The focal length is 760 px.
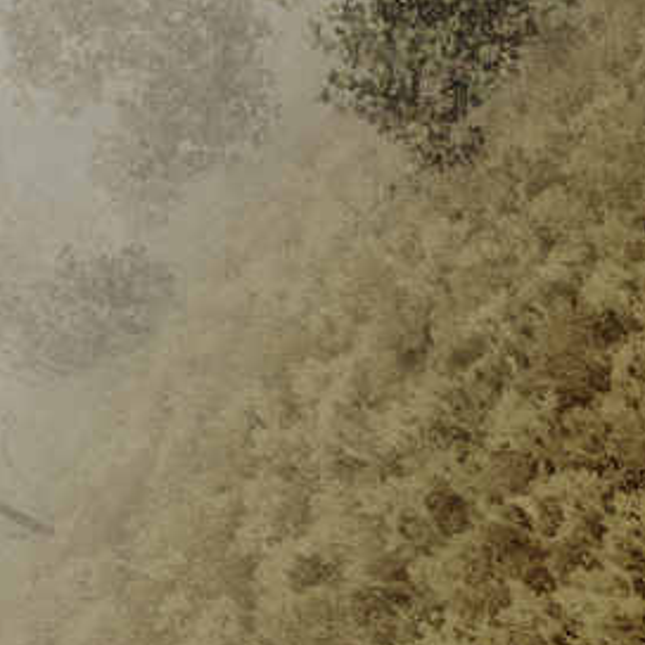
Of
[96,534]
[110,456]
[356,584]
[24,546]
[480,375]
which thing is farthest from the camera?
[24,546]

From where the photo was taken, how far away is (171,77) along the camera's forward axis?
15539 mm

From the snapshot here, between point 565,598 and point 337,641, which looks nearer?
point 565,598

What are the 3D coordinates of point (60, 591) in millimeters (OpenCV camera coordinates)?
(-2994, 3195, 9140)

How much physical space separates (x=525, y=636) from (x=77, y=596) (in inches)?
271

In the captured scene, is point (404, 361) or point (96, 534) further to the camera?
point (96, 534)

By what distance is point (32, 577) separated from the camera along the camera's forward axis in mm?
11730

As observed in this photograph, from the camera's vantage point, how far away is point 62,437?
14.8 m

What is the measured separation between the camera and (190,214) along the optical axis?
18136 millimetres

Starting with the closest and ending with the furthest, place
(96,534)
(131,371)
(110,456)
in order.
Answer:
(96,534) → (110,456) → (131,371)

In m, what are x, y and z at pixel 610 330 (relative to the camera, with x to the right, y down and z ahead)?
(2.04, 0.06, 5.14)

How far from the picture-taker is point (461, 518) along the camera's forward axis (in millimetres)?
5178

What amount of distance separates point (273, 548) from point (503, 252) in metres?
3.27

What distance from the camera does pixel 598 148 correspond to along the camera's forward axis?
18.6 ft

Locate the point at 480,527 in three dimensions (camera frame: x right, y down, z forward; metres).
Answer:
(1.01, 1.32, 4.62)

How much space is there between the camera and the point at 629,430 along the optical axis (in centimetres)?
391

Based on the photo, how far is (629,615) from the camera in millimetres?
3013

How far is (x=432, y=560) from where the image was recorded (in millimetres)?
4603

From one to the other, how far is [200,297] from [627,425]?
9.45m

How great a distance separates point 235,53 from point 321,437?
10135 mm

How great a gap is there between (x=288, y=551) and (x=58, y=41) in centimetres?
1197

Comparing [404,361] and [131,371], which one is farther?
[131,371]

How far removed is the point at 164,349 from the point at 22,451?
507cm
